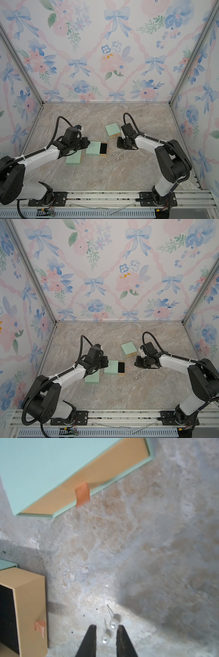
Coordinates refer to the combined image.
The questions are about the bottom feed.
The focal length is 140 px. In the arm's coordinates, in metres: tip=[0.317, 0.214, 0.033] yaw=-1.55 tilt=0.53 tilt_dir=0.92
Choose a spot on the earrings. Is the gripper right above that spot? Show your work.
Earrings: pixel (113, 624)
Spot straight below the gripper: (119, 615)
Gap right in the picture ≈ -0.005 m
Gap up in the picture ≈ -0.009 m
Picture right, in the arm's axes = (cos(yaw), sin(yaw)) = (cos(-1.55), sin(-1.55)) = (0.021, -1.000)
Picture up, in the arm's axes = (-sin(yaw), cos(yaw)) = (1.000, 0.021)
Move = gap right · picture right + gap up · picture up = -0.005 · (0.021, -1.000) + (-0.009) · (1.000, 0.021) = (-0.009, 0.005) m
Goal = tip + move = (0.317, 0.214) + (-0.009, 0.005) = (0.308, 0.219) m
Distance to move = √((-0.009)² + 0.005²) = 0.010 m
Lined up (within 0.02 m)? 0.010 < 0.02, so yes
